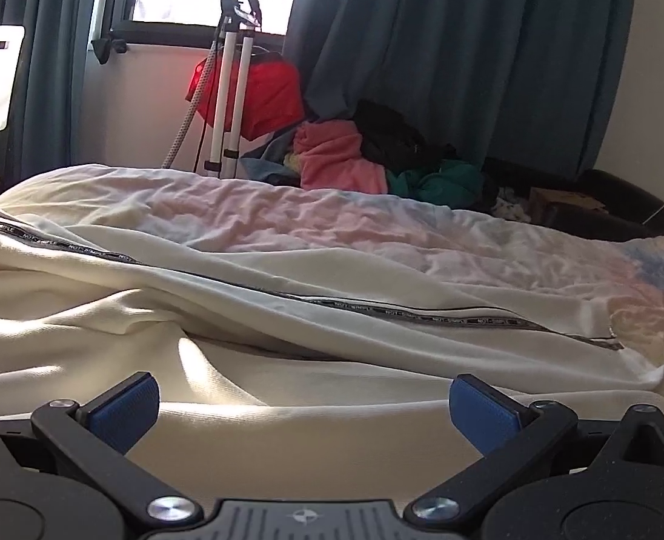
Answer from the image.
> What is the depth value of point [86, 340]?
30.6 cm
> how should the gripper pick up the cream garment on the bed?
pinch a raised fold, lift slowly
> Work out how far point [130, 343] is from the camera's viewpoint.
32.7 cm
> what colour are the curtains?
dark blue-grey
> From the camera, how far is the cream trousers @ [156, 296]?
35.7 cm
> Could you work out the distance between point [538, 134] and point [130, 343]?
197.3 cm
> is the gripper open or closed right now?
It's open, with a wide gap between the two fingers.
